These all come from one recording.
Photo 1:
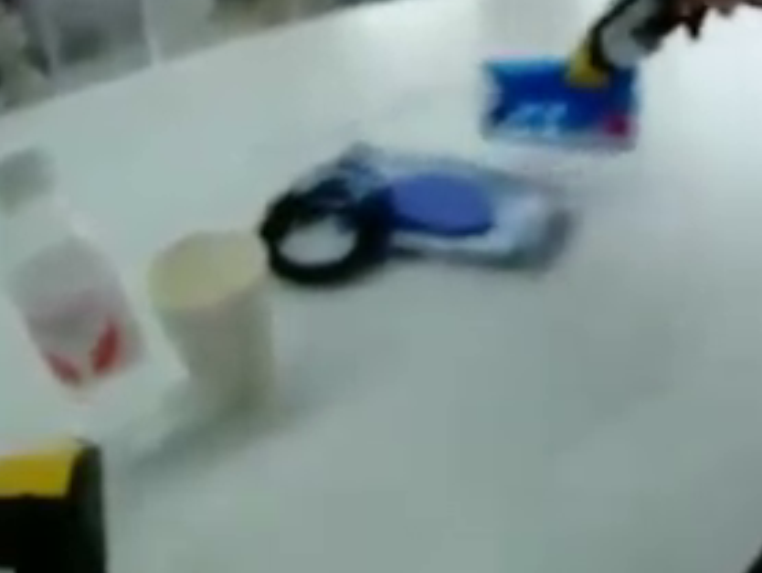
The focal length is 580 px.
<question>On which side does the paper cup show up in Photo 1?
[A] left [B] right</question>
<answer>A</answer>
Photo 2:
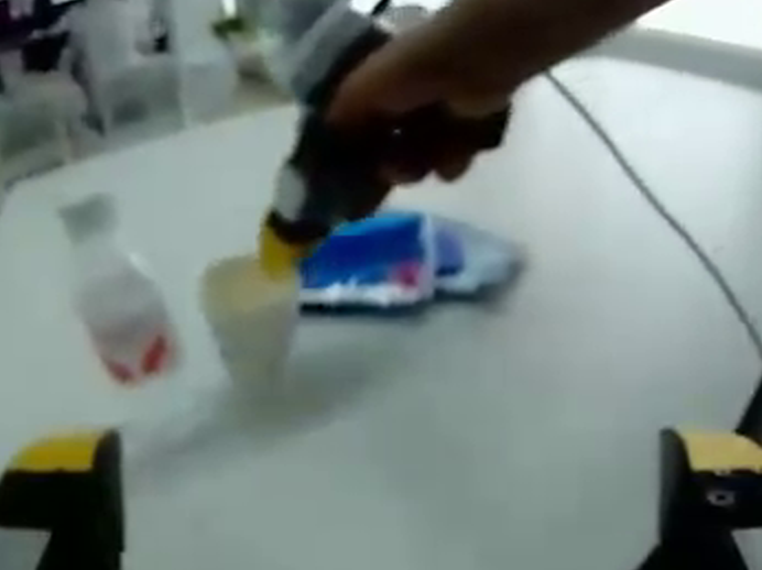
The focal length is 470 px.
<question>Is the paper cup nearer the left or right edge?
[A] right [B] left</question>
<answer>B</answer>
